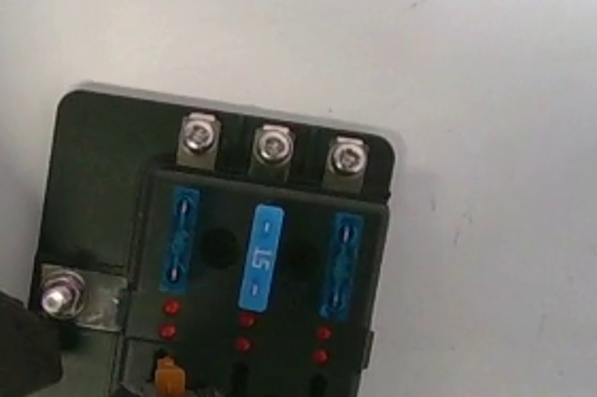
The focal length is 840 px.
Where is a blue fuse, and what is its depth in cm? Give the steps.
Location: (264, 245)
Endpoints: (251, 311), (270, 206)
Size in the image = sqrt((270 - 251)^2 + (311 - 206)^2) = 107 px
True size: about 2.0 cm
Depth = focal length * true size / size in the image = 840 * 2.0 / 107 = 15.7 cm
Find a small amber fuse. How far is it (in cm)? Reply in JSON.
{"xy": [168, 378], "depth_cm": 14.7}
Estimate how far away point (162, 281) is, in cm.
16.3
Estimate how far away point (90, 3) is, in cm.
17.6
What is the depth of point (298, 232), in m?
0.16
